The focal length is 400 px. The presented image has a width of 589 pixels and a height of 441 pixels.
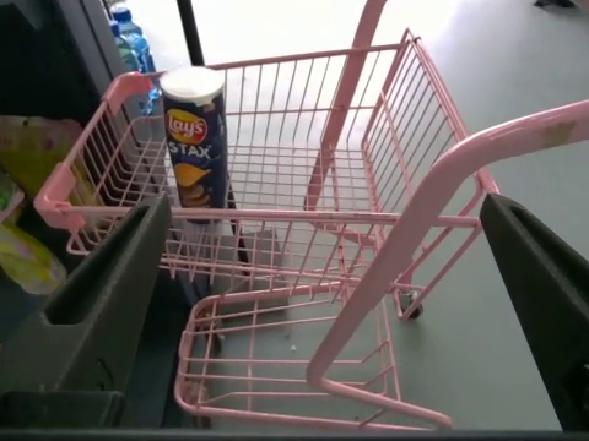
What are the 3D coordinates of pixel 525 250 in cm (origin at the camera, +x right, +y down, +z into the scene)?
(5.6, 0.7, 9.7)

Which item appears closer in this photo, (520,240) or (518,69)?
(520,240)

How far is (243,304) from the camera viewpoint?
1116 millimetres

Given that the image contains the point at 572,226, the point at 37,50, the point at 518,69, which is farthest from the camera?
the point at 518,69

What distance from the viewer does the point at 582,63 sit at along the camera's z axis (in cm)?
211.0

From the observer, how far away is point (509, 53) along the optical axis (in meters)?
2.203

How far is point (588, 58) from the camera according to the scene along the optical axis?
2144 mm

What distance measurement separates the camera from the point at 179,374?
2.813 ft

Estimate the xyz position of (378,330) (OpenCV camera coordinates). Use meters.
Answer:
(0.231, 0.301, 1.102)

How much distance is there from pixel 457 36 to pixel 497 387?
2.068 m

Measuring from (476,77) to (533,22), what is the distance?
2.590 feet

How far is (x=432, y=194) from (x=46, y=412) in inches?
11.95

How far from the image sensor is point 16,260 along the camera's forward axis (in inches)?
20.86

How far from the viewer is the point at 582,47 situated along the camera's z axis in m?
2.223

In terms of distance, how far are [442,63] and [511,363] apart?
1660 mm

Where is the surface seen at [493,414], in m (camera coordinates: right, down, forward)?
(0.484, 0.473, 0.972)

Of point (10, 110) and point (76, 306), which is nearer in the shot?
point (76, 306)

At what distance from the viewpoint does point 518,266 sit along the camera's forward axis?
3.99 inches

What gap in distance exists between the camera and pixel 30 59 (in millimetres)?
518

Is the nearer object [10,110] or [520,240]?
[520,240]

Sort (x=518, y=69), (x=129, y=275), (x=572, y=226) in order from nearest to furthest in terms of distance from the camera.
(x=129, y=275)
(x=572, y=226)
(x=518, y=69)

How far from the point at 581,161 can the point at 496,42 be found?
1044mm

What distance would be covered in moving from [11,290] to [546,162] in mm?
1779
